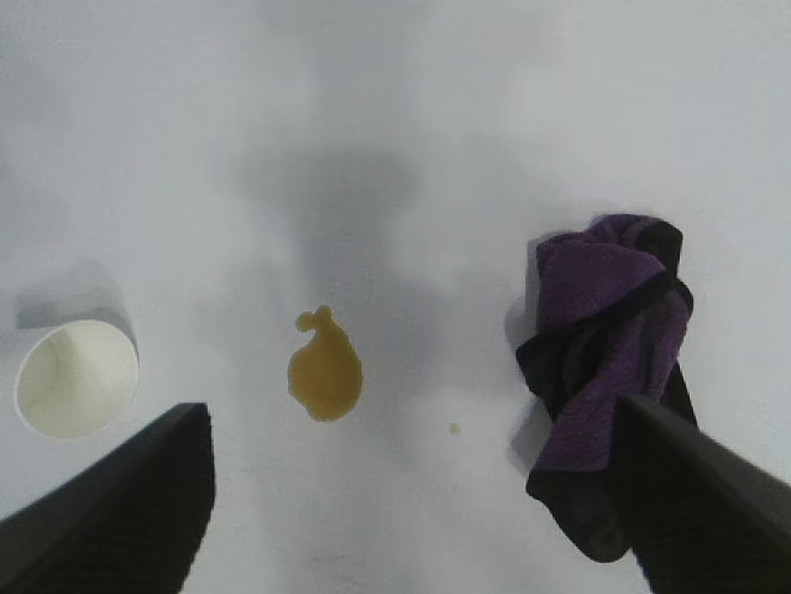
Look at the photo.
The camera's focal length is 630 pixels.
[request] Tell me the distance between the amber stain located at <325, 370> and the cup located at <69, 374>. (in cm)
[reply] It comes to 16.9 centimetres.
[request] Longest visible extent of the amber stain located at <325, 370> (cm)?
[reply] I make the amber stain located at <325, 370> about 5.8 centimetres.
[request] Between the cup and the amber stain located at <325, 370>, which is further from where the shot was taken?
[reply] The more distant is the cup.
